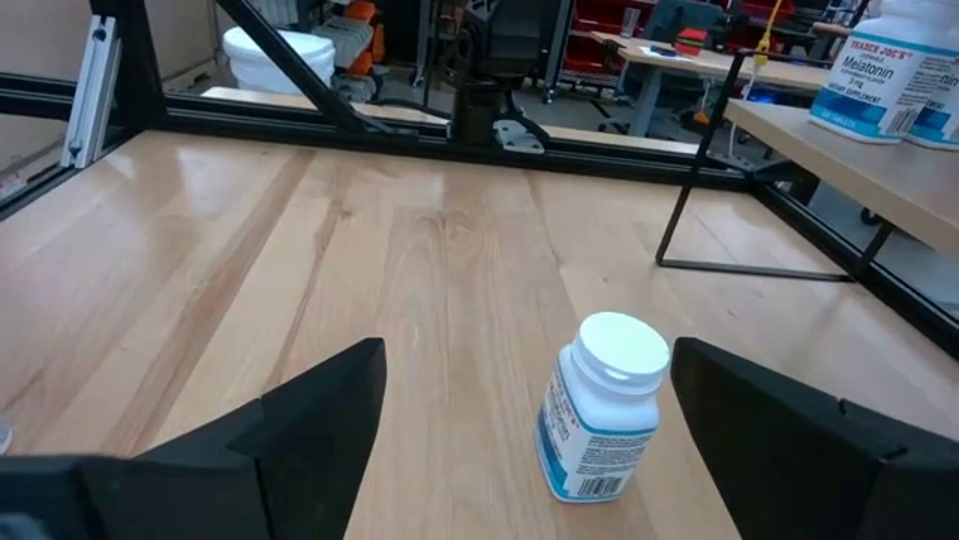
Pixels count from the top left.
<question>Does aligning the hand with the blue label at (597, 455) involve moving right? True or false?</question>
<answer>True</answer>
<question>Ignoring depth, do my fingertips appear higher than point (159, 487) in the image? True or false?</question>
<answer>True.</answer>
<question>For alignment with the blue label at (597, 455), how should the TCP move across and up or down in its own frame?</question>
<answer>It's 1.5 inches right and 3.5 inches down in the gripper's frame.</answer>
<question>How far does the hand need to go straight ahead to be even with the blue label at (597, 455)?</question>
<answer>The blue label at (597, 455): 2.7 inches.</answer>
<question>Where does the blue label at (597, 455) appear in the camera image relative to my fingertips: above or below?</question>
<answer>The blue label at (597, 455) appears below the fingertips in the camera image.</answer>
